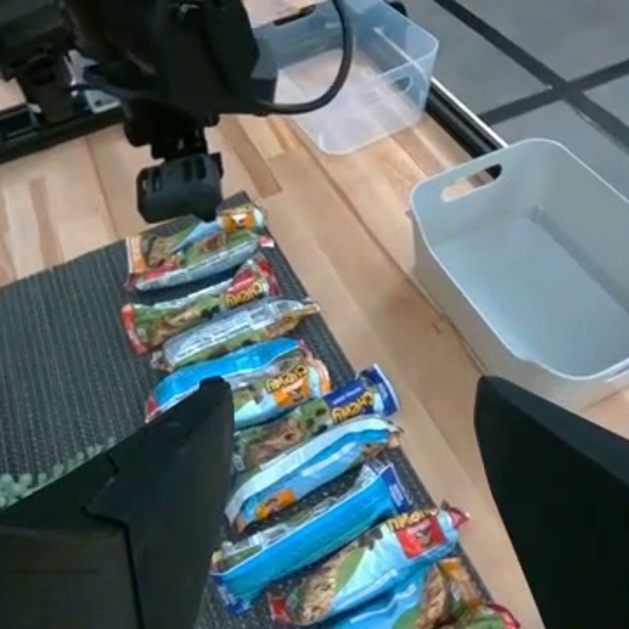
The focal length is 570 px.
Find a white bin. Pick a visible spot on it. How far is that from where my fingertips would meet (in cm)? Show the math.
Where the fingertips would meet: at (366, 405), depth: about 10.9 cm
White bin: at (573, 294), depth: about 46.0 cm
Forward = object depth - fingertip depth = 46.0 - 10.9 = 35.1 cm
Right of the fingertips: about 20.2 cm
Down from the fingertips: about -3.0 cm
Total distance = sqrt(forward^2 + right^2 + down^2) = sqrt(35.1^2 + 20.2^2 + (-3.0)^2) = 40.6 cm
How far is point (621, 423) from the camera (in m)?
0.396
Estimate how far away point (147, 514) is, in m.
0.062
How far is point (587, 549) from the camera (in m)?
0.073
